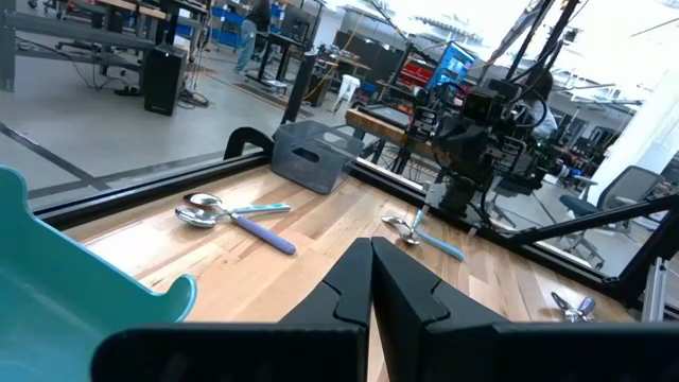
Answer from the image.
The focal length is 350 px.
<question>What is the depth gap between the gripper fingertips and the teal bin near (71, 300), along the approach direction only? (in metres) Just the number.</question>
<answer>0.112</answer>
<question>How far is the teal bin laterally from where the fingertips are? (in metres)</question>
<answer>0.210 to the left</answer>
<question>Teleop question: on the wrist feed, do I drive up or down to aim at the teal bin?</question>
<answer>down</answer>
